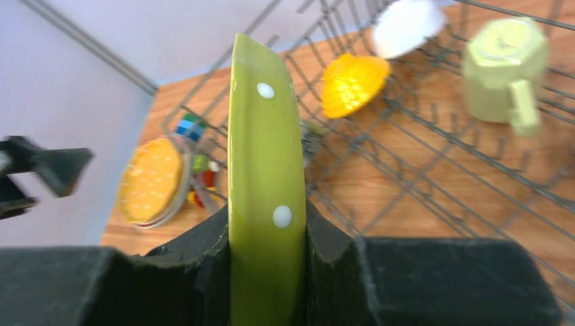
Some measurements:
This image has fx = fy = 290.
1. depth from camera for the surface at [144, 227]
64.3 cm.
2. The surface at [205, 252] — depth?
7.2 cm.
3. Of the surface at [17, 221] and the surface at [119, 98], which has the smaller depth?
The surface at [17, 221].
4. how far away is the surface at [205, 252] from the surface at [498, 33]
37.1 cm.
